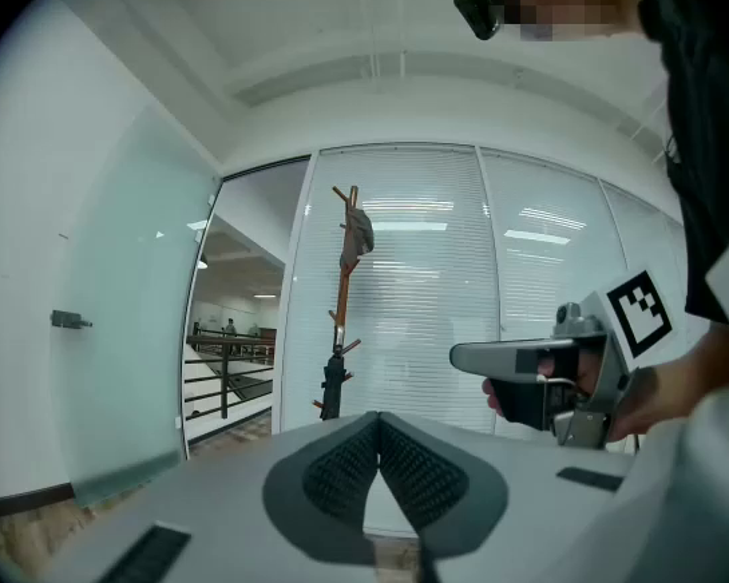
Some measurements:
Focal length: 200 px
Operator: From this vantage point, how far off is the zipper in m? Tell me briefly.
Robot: I can't tell, because I don't see any zipper.
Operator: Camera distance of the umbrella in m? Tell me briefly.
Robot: Maybe 0.58 metres.
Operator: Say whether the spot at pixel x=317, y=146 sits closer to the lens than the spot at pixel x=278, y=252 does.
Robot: yes
